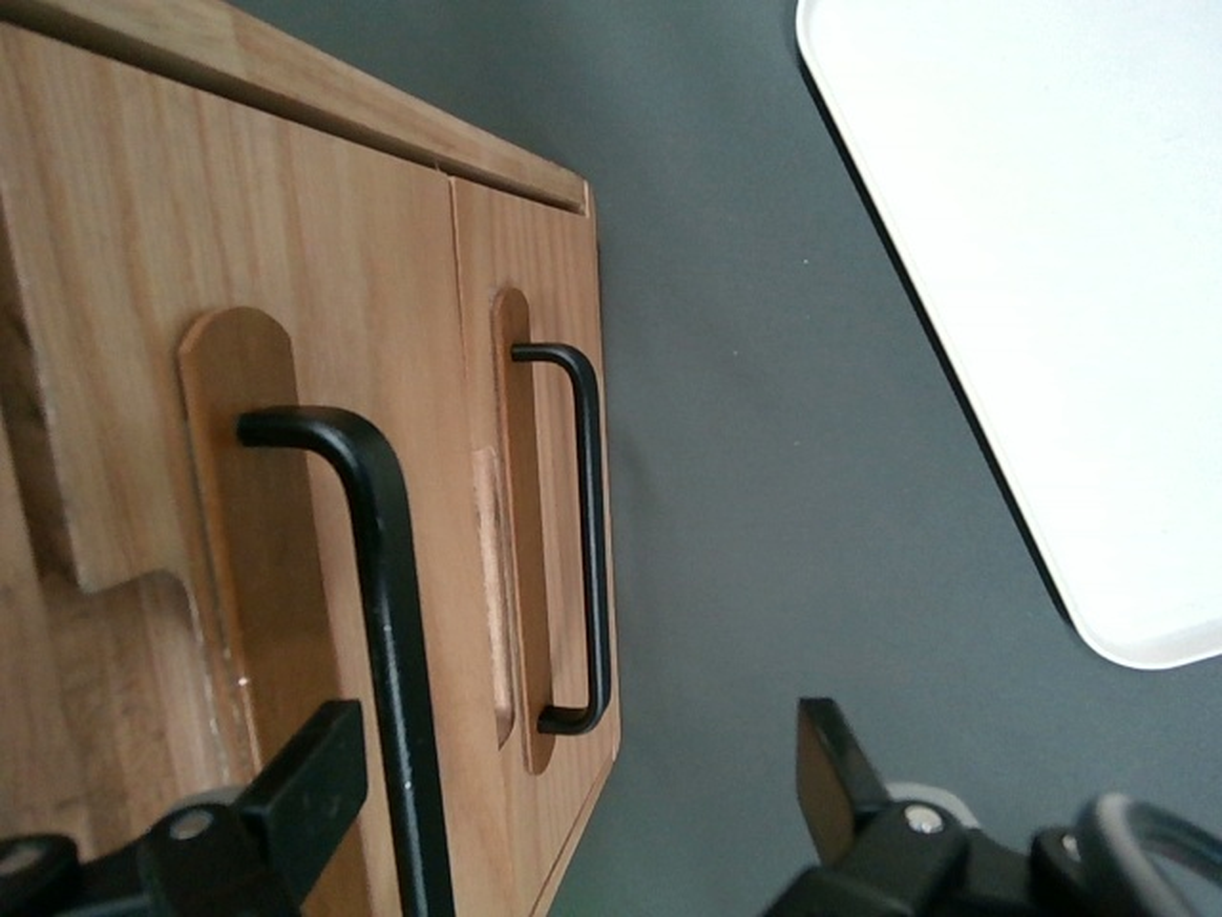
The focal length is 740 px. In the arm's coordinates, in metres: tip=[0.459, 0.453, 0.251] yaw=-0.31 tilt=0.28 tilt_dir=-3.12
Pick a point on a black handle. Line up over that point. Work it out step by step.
Black handle: pixel (562, 721)
Where the gripper would land: (733, 450)
Gap right in the picture ≈ -0.057 m
Gap up in the picture ≈ -0.096 m
Picture right, in the arm's axes = (cos(yaw), sin(yaw)) = (cos(-0.31), sin(-0.31)) = (0.952, -0.305)
Picture up, in the arm's axes = (-sin(yaw), cos(yaw)) = (0.305, 0.952)
Move = gap right × picture right + gap up × picture up = -0.057 × (0.952, -0.305) + (-0.096) × (0.305, 0.952) = (-0.084, -0.074) m
New position = tip + move = (0.459, 0.453) + (-0.084, -0.074) = (0.375, 0.379) m
Length of the move = √((-0.084)² + (-0.074)²) = 0.112 m
Already lined up (within 0.02 m)? 0.112 ≥ 0.02, so no
